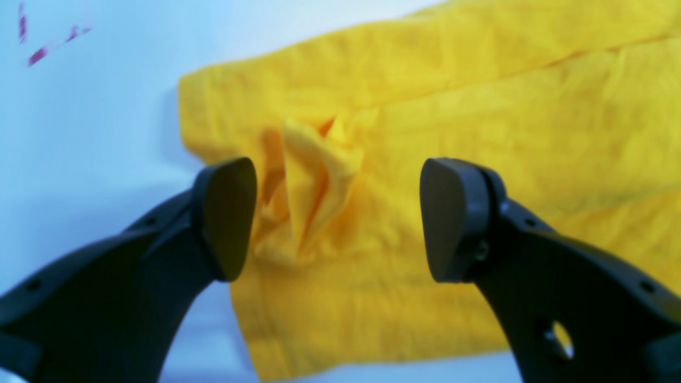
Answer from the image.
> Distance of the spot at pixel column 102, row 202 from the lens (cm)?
I'd say 21.9 cm.
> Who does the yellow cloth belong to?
I can't tell from the photo who owns it.
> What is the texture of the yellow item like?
It looks like soft fabric with folds and creases, including a bunched-up part near the middle.
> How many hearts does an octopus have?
An octopus has three hearts.
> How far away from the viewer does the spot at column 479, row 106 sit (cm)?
The camera is 15.8 cm from the spot at column 479, row 106.
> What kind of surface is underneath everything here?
It's a smooth, pale bluish-white surface that looks a little shiny.
